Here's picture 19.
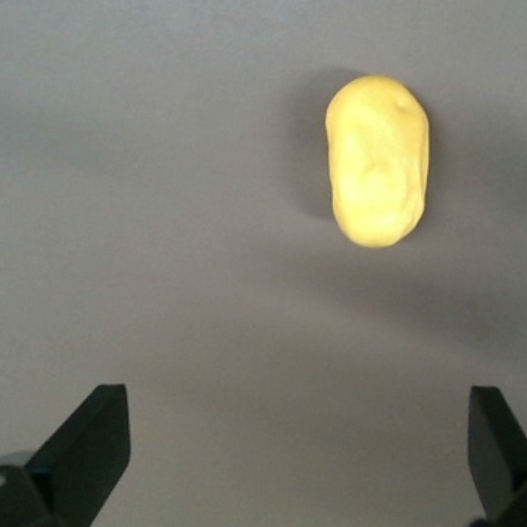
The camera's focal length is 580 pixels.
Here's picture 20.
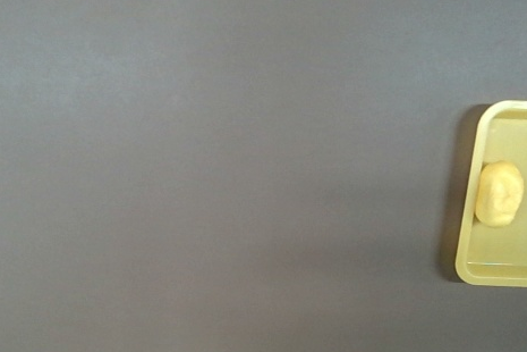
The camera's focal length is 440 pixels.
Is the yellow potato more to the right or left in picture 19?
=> right
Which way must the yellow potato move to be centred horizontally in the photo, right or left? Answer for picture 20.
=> left
